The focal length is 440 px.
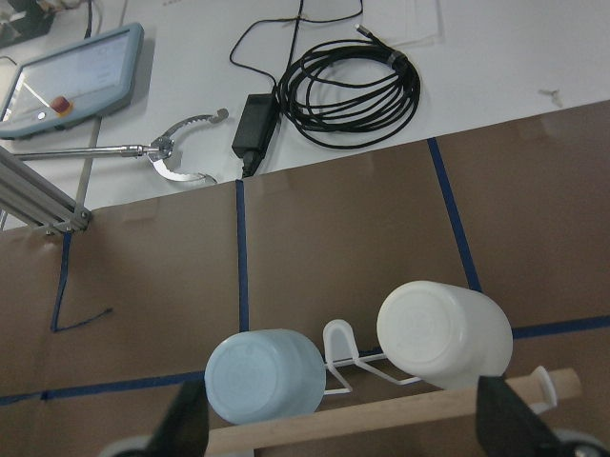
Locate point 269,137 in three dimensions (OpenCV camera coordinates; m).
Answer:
(-0.056, -0.136, 0.663)

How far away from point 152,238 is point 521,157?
17.19 inches

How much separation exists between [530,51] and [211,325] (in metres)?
0.574

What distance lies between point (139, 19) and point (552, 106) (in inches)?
31.89

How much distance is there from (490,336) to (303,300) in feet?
0.729

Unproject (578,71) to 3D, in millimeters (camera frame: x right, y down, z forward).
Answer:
(366, -212, 595)

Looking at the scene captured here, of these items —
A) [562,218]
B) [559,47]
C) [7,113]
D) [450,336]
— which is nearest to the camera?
[450,336]

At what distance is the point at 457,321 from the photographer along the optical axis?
0.260 metres

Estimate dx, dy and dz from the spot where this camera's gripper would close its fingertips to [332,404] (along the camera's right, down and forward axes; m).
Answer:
(0.012, 0.106, 0.252)

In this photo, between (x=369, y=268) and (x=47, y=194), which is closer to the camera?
(x=369, y=268)

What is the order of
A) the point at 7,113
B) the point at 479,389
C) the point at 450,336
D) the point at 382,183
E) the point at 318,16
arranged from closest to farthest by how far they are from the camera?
the point at 479,389 < the point at 450,336 < the point at 382,183 < the point at 318,16 < the point at 7,113

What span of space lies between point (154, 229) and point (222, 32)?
0.466 metres

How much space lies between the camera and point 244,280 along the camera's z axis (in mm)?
493

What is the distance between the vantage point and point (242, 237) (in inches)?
20.43

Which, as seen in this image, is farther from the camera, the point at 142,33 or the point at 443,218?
the point at 142,33

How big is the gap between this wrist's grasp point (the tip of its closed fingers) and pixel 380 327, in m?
0.129

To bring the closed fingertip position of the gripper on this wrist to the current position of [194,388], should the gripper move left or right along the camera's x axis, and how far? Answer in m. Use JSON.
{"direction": "left", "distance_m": 0.046}

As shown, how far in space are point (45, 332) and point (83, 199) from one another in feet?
0.858

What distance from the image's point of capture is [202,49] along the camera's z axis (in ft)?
2.704

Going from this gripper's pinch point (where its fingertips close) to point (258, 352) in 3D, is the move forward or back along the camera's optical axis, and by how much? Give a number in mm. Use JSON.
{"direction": "forward", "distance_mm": 124}

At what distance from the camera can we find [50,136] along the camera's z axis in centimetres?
81.0

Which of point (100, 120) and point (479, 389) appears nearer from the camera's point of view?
point (479, 389)

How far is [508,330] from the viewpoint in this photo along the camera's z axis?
300 millimetres

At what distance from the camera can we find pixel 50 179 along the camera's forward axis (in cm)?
75.9

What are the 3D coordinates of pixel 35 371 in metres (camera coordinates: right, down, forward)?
(-0.311, 0.165, 0.506)

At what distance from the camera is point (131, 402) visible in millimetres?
461

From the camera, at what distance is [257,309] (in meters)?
0.472
